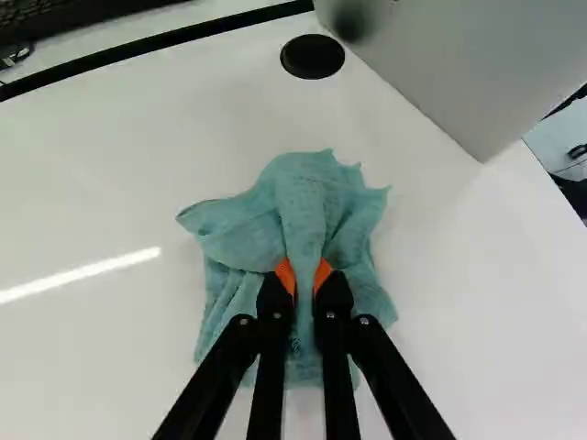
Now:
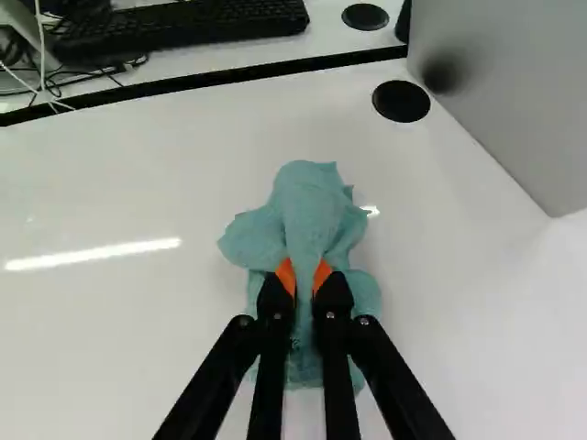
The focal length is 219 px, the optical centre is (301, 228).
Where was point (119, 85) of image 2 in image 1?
[2, 84]
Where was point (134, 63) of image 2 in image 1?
[15, 58]
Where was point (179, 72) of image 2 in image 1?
[62, 57]
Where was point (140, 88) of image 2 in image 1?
[22, 82]
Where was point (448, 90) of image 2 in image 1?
[358, 39]
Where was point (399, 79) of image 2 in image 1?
[310, 32]
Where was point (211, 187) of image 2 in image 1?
[92, 179]
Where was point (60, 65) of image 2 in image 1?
out of view
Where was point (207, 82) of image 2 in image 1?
[94, 63]
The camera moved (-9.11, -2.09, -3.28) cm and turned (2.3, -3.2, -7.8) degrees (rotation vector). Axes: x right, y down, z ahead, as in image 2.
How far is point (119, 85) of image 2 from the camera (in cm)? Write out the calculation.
Same point in image 1: (2, 84)
Lens distortion: too large to triangulate
Depth ≈ 35.3 cm
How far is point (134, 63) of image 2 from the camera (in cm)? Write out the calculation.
Same point in image 1: (15, 58)
Lens distortion: too large to triangulate
Depth ≈ 35.8 cm
